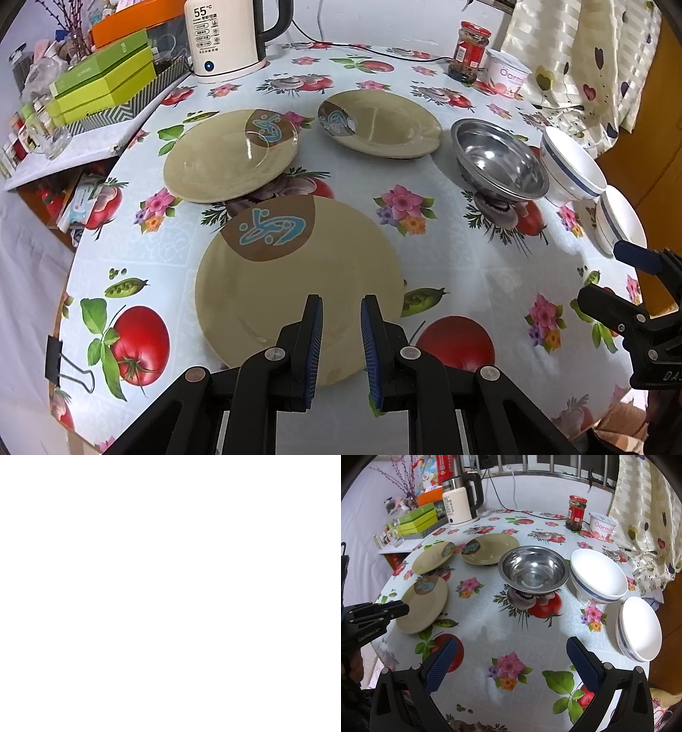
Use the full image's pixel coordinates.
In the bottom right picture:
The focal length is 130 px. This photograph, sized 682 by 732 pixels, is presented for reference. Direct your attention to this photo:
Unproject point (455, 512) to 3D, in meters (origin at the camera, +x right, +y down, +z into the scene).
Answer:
(-0.229, -0.360, 0.419)

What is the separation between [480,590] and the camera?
249mm

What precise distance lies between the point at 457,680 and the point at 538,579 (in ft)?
0.760

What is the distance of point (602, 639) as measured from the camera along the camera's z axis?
6.83 inches

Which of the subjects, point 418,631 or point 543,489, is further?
point 543,489

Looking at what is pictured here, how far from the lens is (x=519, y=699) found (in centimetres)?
13.8

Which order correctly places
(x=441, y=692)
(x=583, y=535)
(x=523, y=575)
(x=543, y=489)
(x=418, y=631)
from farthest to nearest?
(x=543, y=489) > (x=583, y=535) > (x=523, y=575) > (x=418, y=631) > (x=441, y=692)

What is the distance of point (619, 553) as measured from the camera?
31.4cm

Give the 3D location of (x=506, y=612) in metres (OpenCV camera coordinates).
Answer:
(-0.008, 0.021, 0.217)

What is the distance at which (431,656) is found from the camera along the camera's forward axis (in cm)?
7.4

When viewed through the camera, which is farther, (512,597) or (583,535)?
(583,535)

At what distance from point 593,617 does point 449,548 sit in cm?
39.8

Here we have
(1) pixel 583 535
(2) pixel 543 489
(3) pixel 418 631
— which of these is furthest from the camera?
(2) pixel 543 489

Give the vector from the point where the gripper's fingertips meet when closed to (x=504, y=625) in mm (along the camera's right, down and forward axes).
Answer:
(-11, 4, 75)

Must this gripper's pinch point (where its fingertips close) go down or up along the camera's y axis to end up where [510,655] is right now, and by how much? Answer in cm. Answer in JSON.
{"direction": "down", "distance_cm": 4.4}

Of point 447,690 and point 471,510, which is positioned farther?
point 471,510

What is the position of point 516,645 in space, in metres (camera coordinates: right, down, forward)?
(0.008, 0.066, 0.185)

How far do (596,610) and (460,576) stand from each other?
0.292 metres

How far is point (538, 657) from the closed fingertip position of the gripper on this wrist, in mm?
72

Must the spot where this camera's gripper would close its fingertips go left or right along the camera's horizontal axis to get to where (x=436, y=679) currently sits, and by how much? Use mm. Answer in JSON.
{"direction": "left", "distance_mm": 51}

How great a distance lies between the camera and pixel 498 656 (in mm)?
176

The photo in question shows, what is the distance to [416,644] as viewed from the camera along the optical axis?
18.8 centimetres

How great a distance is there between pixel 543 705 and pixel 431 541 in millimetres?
595

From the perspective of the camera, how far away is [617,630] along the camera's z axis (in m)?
0.141

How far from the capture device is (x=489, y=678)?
0.517 ft

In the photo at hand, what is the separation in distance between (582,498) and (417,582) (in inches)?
22.42

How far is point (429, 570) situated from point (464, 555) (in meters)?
0.096
